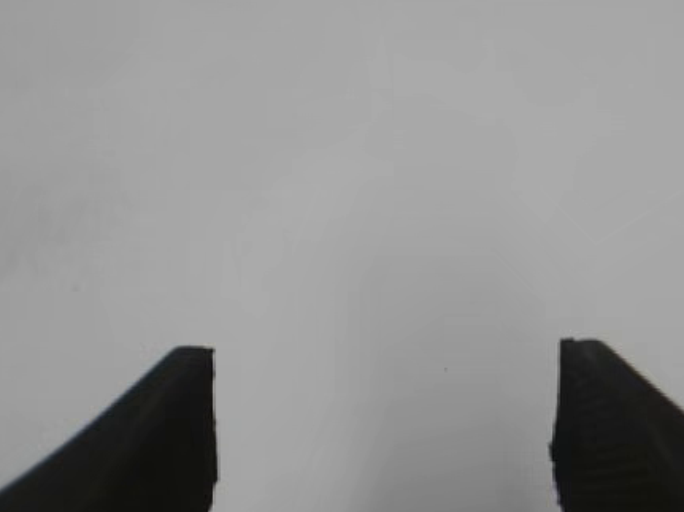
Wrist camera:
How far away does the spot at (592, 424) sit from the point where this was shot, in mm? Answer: Estimated at 100 millimetres.
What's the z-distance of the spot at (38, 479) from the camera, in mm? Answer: Looks like 84 millimetres.
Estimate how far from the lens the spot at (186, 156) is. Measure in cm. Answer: Looks like 46.5 centimetres.
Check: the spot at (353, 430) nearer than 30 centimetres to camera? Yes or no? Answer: no
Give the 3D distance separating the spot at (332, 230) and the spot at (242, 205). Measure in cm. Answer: Looks like 5.4 centimetres.
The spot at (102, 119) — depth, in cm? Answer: Roughly 48.4 centimetres from the viewpoint.
